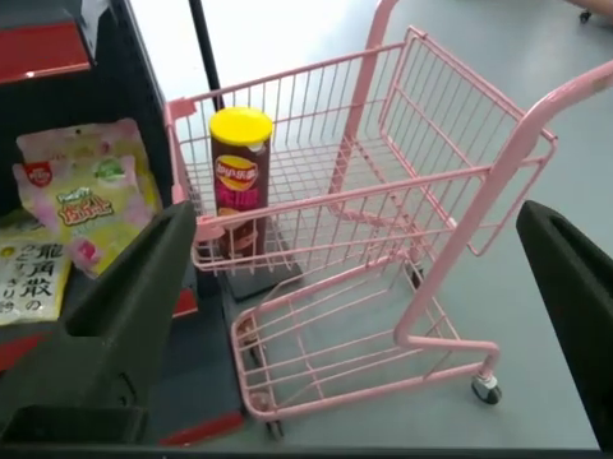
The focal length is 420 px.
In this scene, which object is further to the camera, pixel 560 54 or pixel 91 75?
pixel 560 54

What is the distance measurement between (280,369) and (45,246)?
61.2cm

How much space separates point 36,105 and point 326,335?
0.86 metres

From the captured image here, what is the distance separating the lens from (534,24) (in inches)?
108.32

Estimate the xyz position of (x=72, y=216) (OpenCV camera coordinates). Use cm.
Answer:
(-34.7, -2.0, 62.6)

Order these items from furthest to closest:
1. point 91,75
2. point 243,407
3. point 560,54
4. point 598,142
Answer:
point 560,54, point 598,142, point 243,407, point 91,75

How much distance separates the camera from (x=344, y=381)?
1.08 m

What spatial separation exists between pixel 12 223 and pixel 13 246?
0.07 metres

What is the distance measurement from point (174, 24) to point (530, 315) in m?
2.41

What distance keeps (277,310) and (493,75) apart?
194.9 cm

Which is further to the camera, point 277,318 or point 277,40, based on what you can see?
point 277,40

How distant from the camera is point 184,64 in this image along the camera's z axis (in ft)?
7.27

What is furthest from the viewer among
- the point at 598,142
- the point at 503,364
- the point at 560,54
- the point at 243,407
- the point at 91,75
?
the point at 560,54

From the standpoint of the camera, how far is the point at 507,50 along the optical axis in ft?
8.31

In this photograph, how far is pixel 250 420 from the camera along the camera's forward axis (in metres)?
1.01

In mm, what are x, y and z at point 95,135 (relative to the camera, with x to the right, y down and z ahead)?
(-332, -147, 663)

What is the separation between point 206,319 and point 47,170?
0.58m

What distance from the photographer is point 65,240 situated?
64.2 centimetres

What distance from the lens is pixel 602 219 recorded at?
1503mm

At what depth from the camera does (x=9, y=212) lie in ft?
2.63

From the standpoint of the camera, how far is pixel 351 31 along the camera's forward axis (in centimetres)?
267.4

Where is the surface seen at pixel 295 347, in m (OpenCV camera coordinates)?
(-0.031, 0.321, 1.133)

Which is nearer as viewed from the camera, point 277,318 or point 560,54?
point 277,318
